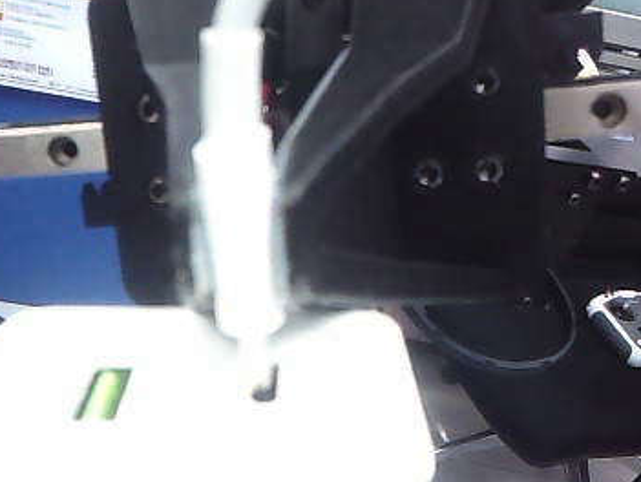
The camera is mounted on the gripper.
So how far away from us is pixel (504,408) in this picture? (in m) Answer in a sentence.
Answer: The distance from the camera to pixel (504,408) is 1.348 m.
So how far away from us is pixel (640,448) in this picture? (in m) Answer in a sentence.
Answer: The distance from the camera to pixel (640,448) is 1.355 m.
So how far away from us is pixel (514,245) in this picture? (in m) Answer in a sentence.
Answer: The distance from the camera to pixel (514,245) is 0.146 m.
